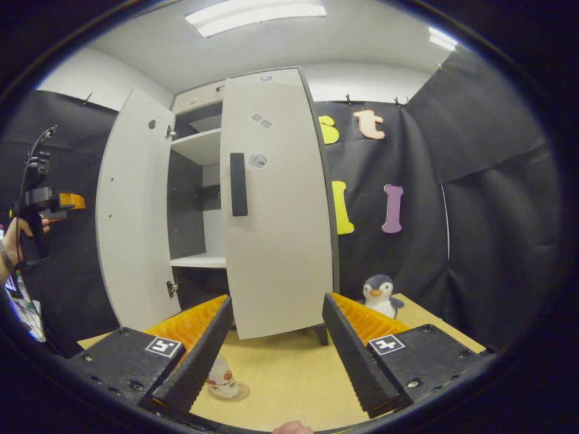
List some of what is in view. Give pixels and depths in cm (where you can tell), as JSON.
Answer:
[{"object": "round coaster", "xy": [242, 393]}, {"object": "small clear bottle", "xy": [221, 378]}, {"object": "toy penguin", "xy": [379, 291], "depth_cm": 57.1}, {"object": "wooden table", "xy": [283, 374]}]

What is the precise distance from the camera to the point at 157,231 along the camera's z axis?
1.554ft

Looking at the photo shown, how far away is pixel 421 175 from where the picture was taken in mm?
913

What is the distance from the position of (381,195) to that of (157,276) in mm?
1060

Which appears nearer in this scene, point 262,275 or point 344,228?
point 262,275

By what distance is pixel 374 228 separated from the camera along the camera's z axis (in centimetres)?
94.5

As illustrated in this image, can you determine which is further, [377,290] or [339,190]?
[339,190]

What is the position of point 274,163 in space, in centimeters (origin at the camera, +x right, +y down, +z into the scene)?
(-3.4, -14.8, 45.6)

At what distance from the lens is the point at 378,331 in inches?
3.30

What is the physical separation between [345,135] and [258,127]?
724 mm

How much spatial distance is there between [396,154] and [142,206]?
1211mm

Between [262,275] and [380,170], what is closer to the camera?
[262,275]

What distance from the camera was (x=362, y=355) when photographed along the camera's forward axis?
65mm

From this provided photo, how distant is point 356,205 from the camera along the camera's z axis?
37.48 inches

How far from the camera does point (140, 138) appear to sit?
38.1 cm

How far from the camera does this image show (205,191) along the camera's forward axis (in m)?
0.809

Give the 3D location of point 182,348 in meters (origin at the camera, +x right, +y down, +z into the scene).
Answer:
(-0.049, 0.072, 0.061)

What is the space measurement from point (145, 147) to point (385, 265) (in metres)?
1.199
